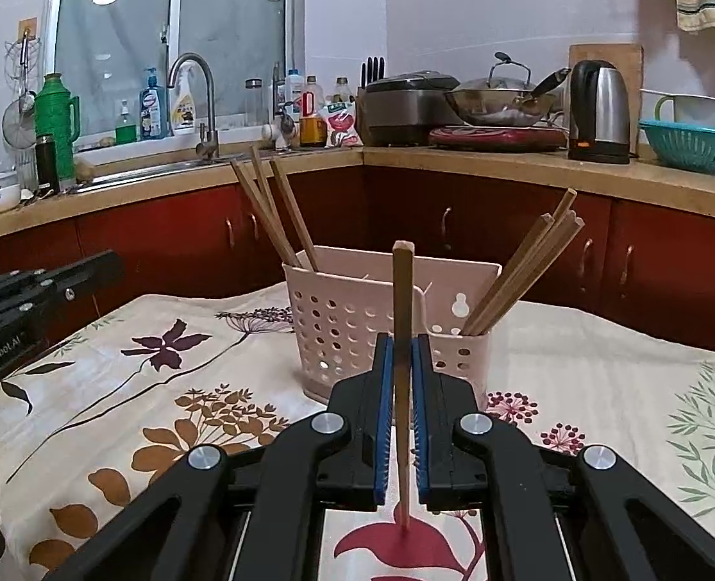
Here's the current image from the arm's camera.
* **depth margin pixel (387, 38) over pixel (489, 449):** 1523 millimeters
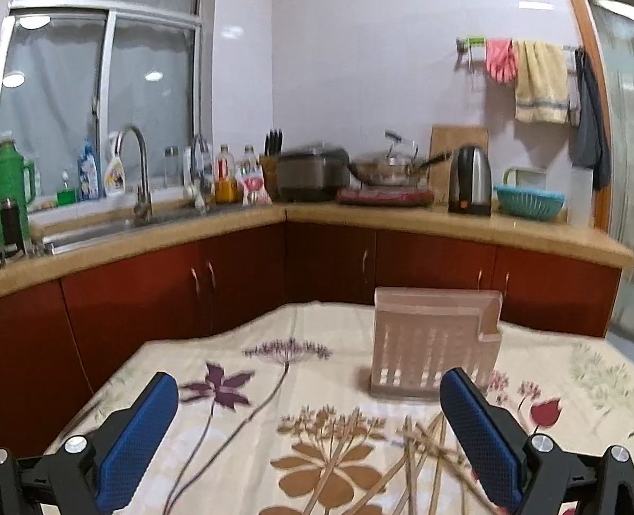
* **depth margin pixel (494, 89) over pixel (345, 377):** 610 millimeters
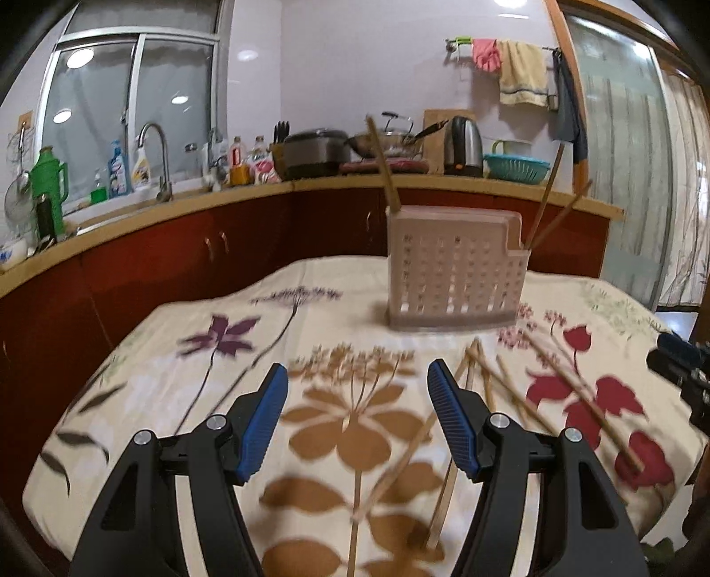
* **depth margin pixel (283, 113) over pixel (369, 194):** 604 millimeters
